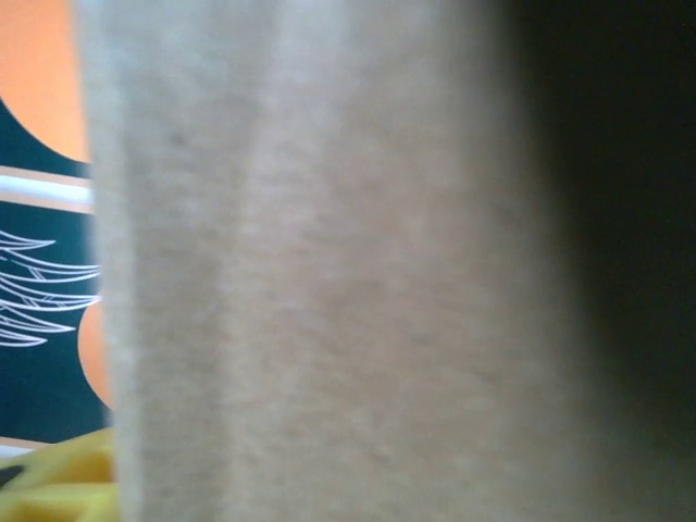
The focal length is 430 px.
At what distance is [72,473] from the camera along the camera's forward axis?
6.4 centimetres

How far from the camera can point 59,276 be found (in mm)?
411

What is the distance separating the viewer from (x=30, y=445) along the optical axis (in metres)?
0.426

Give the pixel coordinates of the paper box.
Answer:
(327, 273)

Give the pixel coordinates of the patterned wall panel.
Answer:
[44,283]

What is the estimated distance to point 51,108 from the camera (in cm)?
37.9

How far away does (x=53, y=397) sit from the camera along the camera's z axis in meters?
0.429

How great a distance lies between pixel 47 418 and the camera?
430 millimetres
